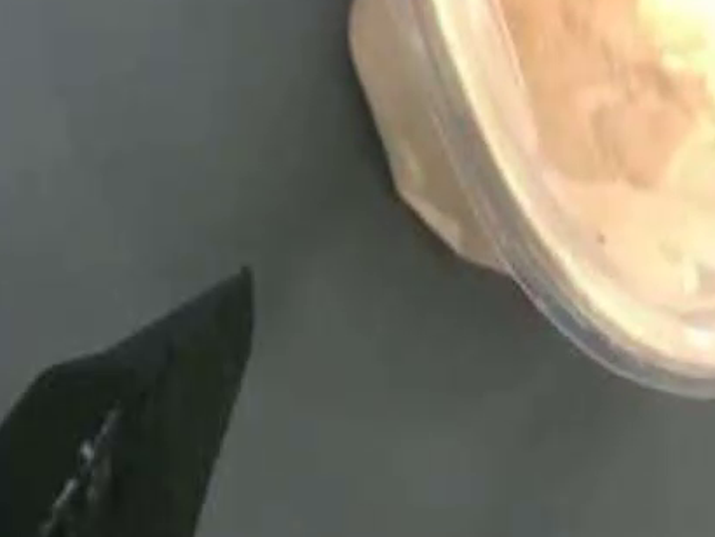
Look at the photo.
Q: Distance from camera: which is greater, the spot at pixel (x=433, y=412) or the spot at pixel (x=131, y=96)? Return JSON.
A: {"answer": "spot at pixel (x=433, y=412)"}
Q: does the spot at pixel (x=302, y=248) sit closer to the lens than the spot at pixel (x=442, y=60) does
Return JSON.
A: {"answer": false}
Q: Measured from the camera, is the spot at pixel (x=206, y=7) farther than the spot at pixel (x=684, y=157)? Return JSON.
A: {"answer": false}
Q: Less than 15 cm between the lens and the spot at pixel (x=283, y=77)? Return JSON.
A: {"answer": false}
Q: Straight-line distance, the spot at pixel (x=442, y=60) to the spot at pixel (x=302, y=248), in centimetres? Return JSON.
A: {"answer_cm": 6.5}
